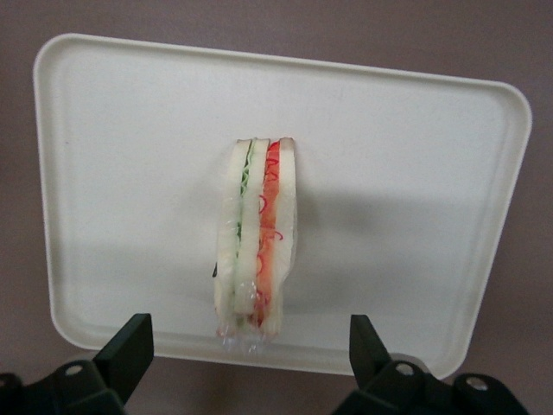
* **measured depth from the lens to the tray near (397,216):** 28.4 cm
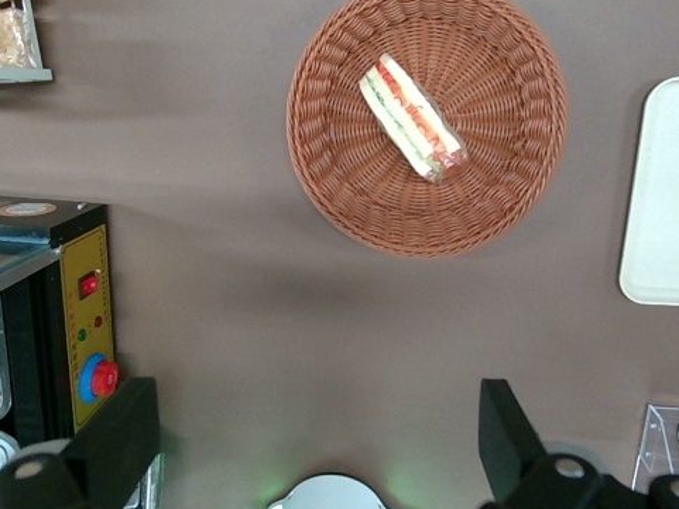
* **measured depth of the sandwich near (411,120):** 53.1 cm
